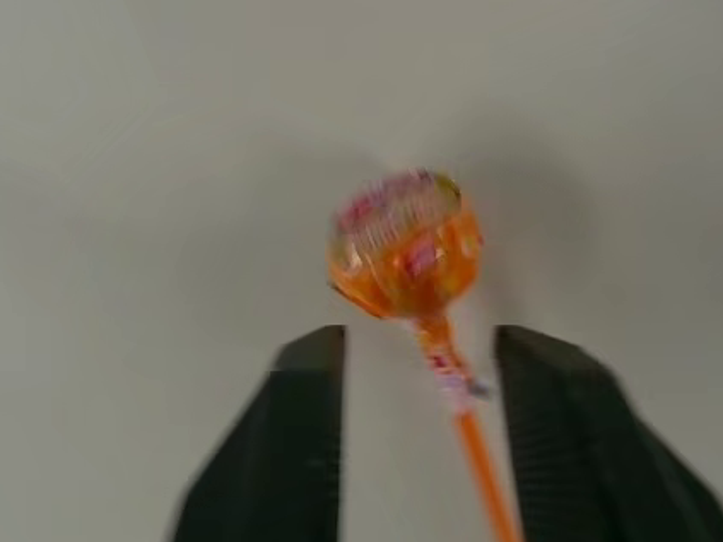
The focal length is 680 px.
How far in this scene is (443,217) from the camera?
11.3cm

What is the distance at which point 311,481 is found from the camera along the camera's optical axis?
67 millimetres

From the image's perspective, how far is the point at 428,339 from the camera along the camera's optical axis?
0.12m

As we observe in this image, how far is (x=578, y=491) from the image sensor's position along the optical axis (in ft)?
0.22

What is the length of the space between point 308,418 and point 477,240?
52 mm

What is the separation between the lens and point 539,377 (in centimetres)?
8.1

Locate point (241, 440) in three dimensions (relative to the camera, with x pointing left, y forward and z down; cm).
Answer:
(1.3, 7.2, 1.8)

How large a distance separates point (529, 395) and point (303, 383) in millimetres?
29

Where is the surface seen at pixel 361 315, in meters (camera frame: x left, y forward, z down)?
(0.000, 0.117, 0.008)

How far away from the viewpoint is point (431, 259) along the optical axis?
0.369 feet

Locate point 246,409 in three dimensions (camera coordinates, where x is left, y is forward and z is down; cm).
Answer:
(1.3, 7.6, 1.6)

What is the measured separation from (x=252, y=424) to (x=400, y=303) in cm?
4.6

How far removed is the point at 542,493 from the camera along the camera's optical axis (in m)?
0.08

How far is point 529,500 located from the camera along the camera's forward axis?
8.4cm

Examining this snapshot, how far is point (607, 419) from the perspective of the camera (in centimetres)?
7.0
